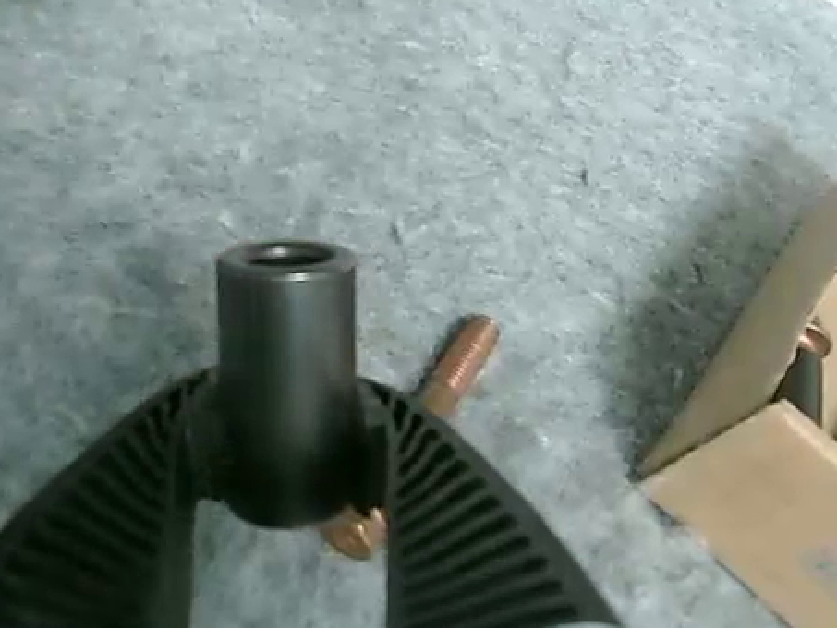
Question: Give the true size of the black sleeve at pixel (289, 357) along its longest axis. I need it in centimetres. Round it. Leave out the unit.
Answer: 4

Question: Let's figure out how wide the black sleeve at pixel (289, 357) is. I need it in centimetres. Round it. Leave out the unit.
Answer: 2

